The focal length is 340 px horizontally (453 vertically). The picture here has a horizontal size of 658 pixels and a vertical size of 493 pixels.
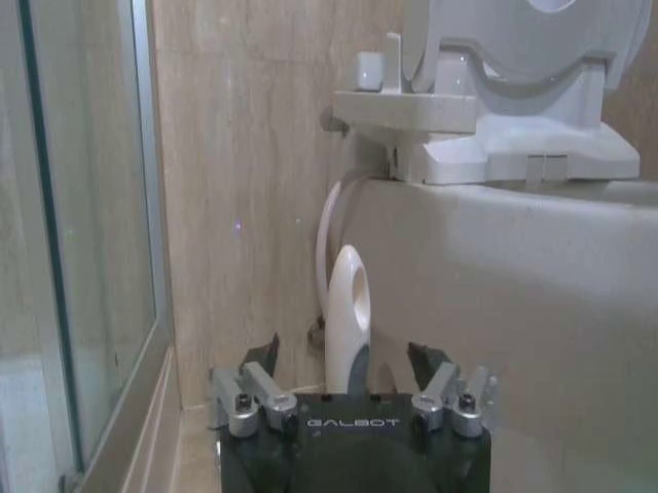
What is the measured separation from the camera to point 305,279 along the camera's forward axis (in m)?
0.76

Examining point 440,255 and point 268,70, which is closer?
point 440,255

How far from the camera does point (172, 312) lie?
689 mm

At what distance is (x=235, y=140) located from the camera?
70.2cm

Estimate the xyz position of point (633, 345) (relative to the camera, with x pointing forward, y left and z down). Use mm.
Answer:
(257, -232, 55)

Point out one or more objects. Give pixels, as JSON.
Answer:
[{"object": "toilet brush", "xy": [346, 313]}]

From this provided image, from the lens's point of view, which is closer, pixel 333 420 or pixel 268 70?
pixel 333 420

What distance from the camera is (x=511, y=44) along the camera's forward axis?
0.49 metres

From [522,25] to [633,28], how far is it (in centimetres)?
20.9

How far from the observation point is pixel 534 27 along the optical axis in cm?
48.7

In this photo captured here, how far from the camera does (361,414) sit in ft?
0.43

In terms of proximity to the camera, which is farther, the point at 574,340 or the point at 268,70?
the point at 268,70

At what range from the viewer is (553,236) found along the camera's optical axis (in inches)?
11.84

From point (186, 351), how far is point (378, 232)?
466 mm

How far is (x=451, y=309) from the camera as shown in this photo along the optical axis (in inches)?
14.66

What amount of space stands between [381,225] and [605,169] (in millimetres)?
373

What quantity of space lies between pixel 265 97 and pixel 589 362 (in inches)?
25.40

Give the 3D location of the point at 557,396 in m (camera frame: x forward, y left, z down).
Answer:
(0.294, -0.199, 0.097)
